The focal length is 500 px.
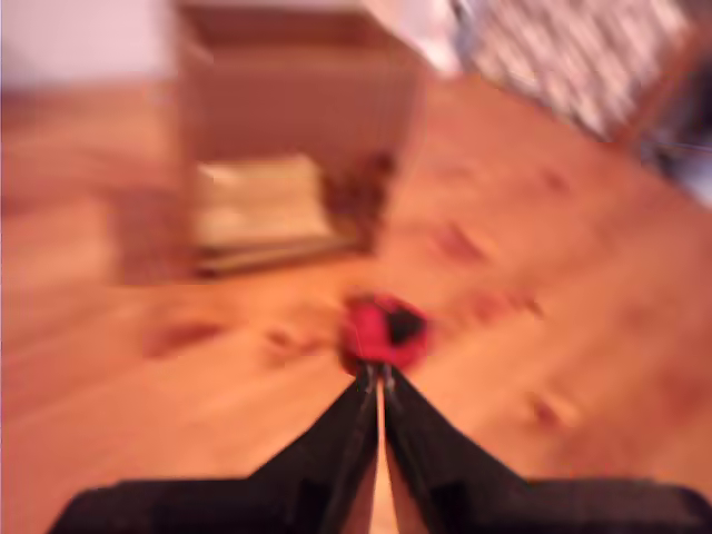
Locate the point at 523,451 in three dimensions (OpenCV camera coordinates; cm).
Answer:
(10.7, 11.7, 32.8)

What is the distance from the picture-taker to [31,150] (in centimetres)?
50.0

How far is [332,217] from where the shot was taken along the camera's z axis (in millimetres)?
405

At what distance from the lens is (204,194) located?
0.34 metres

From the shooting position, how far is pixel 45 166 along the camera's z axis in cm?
48.3

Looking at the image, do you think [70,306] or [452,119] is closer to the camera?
[70,306]

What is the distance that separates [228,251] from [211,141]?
9.7 centimetres

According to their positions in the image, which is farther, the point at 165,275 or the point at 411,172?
the point at 411,172

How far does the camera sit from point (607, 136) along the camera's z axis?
724 mm

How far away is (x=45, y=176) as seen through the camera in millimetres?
473

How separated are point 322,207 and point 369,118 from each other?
0.08 meters

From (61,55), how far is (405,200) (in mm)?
433

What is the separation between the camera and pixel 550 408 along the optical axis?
0.35 m

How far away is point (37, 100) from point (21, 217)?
0.22m

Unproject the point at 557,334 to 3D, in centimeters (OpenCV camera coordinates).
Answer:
(16.2, 5.1, 41.0)

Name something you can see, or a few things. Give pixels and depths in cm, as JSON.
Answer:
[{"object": "small round red-and-black fabric footbag", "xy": [384, 329], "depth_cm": 34.0}, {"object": "brown corrugated cardboard dice tower", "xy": [295, 111], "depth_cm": 32.3}]

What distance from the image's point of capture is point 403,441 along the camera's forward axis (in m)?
0.09

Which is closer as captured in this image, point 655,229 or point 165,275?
point 165,275
